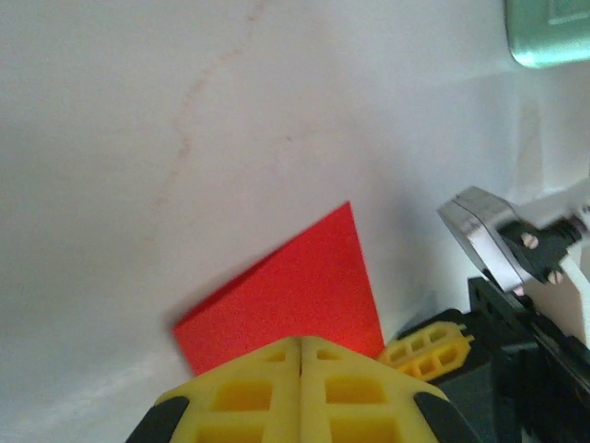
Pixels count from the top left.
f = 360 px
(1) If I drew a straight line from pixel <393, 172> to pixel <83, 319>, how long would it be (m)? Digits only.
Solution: 0.154
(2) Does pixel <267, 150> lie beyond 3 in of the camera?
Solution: yes
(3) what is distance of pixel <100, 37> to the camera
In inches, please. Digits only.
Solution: 3.8
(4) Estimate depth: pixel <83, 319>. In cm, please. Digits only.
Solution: 10.4
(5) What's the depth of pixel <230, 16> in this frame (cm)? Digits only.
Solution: 12.1
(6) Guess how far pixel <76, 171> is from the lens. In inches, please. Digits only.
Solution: 3.9
